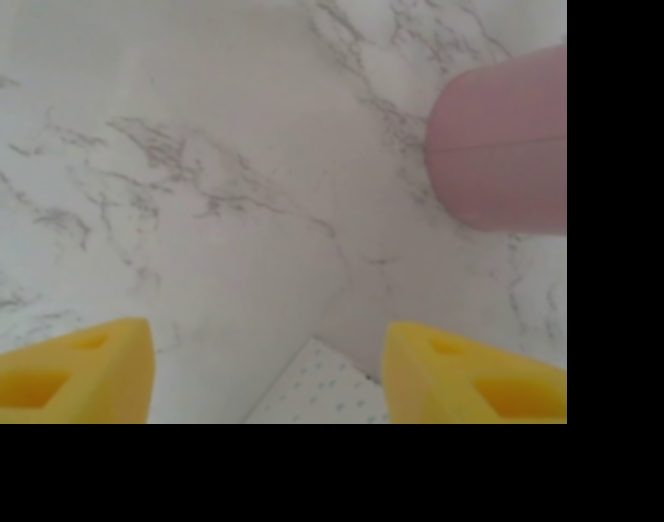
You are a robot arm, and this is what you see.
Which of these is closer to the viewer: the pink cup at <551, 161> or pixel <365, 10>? Going with the pink cup at <551, 161>.
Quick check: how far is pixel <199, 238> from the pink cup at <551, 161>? About 169 mm, straight-line.
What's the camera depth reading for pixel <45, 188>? That's 213 mm.
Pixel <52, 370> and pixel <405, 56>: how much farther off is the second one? 216 mm behind.
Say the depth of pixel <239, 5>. It's roughly 245 mm from the lens.
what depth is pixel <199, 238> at I'd say 242 mm.
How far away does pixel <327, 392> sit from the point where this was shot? I'd estimate 223 mm.
